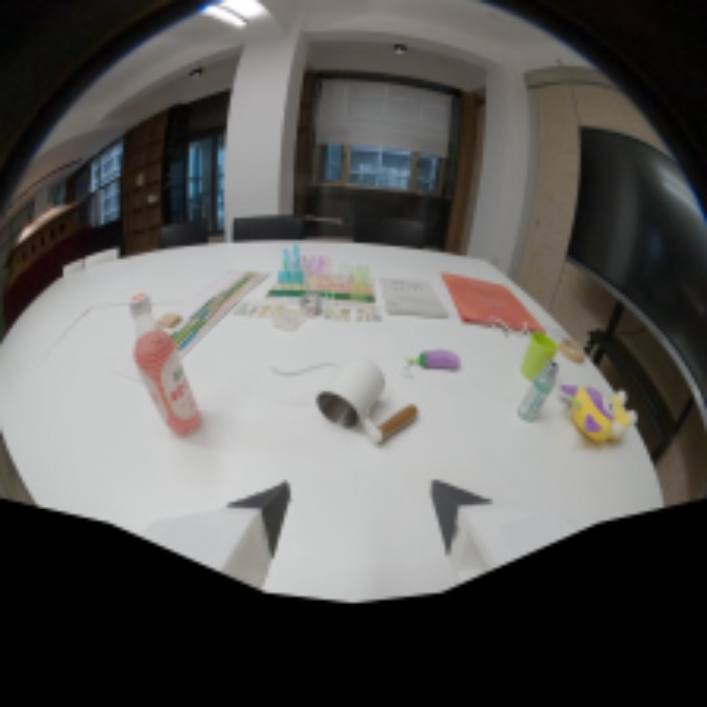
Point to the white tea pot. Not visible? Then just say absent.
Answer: (355, 392)
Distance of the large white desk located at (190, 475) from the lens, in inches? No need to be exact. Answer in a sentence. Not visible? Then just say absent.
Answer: From the lens, the large white desk located at (190, 475) is about 12 inches away.
